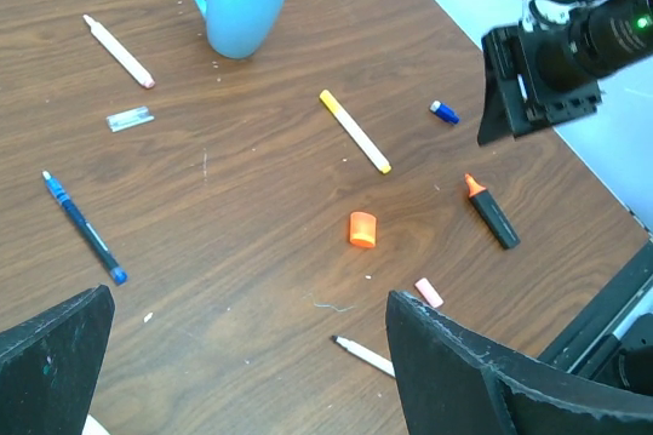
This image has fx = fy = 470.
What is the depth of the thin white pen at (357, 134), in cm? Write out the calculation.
Physical size ≈ 12.4 cm
Opposite edges: (322, 91), (388, 172)
Apparent size = sqrt((388 - 322)^2 + (172 - 91)^2) = 104 px
Distance = focal length * physical size / apparent size = 470 * 12.4 / 104 = 56.0 cm
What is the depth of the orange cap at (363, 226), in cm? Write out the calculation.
Physical size ≈ 3.5 cm
Opposite edges: (363, 212), (363, 246)
Apparent size = 246 - 212 = 34 px
Distance = focal length * physical size / apparent size = 470 * 3.5 / 34 = 48.4 cm
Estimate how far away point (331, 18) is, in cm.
64.8
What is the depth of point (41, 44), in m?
0.473
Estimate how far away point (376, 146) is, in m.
0.555
